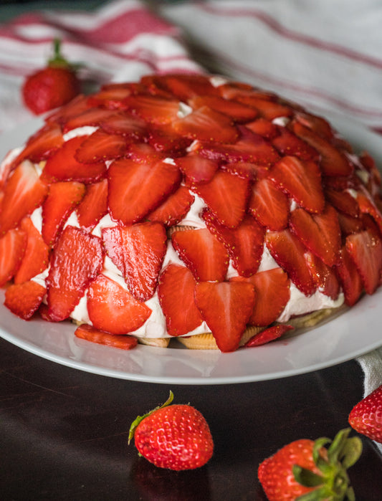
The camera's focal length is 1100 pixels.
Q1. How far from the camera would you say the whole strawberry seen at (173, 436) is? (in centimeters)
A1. 47 centimeters

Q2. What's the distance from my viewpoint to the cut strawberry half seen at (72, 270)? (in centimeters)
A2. 54 centimeters

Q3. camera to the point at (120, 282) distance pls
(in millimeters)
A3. 535 millimeters

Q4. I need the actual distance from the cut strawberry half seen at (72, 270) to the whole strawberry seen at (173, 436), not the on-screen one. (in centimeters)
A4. 11 centimeters

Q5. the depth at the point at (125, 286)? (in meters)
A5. 0.53 meters

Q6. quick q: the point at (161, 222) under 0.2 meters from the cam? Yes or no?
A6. No

